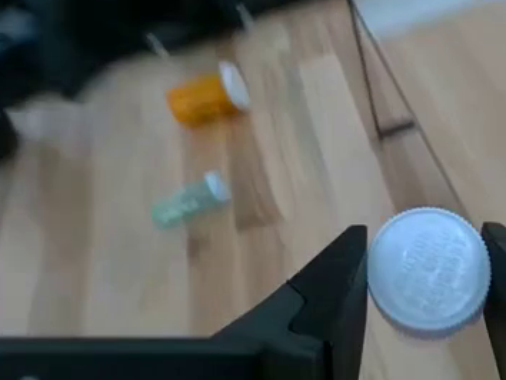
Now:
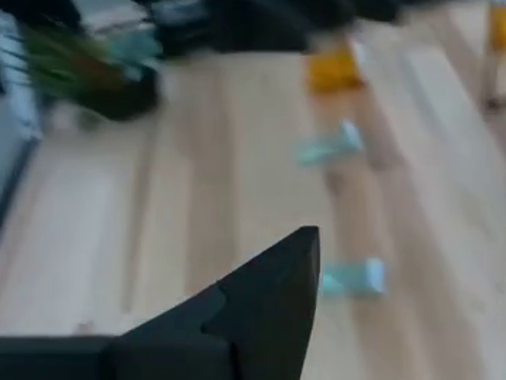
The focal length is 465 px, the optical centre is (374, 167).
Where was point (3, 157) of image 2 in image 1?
out of view
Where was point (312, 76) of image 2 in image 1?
[183, 106]
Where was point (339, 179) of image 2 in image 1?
[201, 243]
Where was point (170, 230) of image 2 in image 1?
[8, 322]
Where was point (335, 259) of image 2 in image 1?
hidden
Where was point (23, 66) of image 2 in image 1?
out of view
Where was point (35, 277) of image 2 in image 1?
out of view
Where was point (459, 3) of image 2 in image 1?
out of view
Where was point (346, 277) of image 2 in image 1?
out of view
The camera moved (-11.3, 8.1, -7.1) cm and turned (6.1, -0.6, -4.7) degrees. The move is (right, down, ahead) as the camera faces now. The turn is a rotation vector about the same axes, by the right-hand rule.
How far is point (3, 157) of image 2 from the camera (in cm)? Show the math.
Match in image 1: out of view, so can't triangulate
Depth: about 53.1 cm
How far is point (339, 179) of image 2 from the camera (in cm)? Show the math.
Match in image 1: (201, 243)
Lens distortion: small
With the camera's turn undone = (201, 243) rotated by (-6.1, 0.6, 4.7) degrees = (195, 280)
Disparity in x = 195 - 339 = -144 px
Pixels from centre = 195 - 374 = -179 px
Depth = (focal length * move right - pixels from centre * move ahead) / disparity = (465 * (-11.3) - (-179) * (-7.1)) / (-144) = (-5254.5 - 1270.9) / (-144) = -6525.4 / (-144) = 45.3 cm
